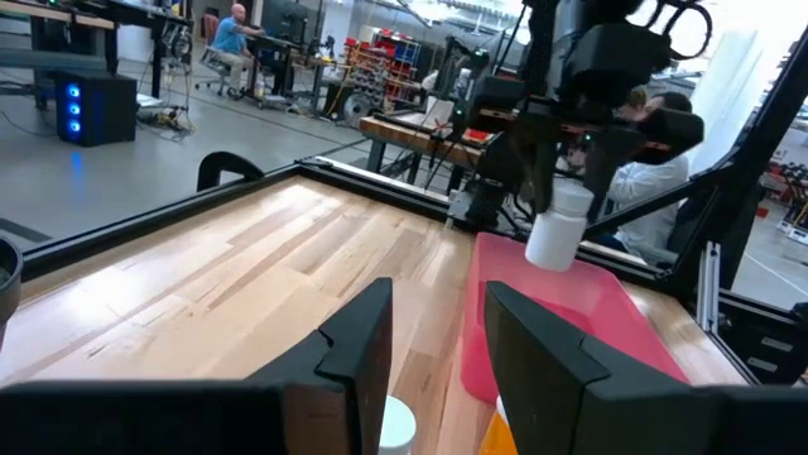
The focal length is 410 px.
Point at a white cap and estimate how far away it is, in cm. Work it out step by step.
Position in the image: (573, 197)
Opposite edges: (553, 194), (592, 199)
Size in pixels = √((592 - 553)² + (199 - 194)²) = 39 px
Real size ≈ 3.1 cm
Depth = focal length × real size / size in pixels = 410 × 3.1 / 39 = 32.6 cm
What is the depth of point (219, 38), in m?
4.364
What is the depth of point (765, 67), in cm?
332.5
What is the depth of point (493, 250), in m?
0.556
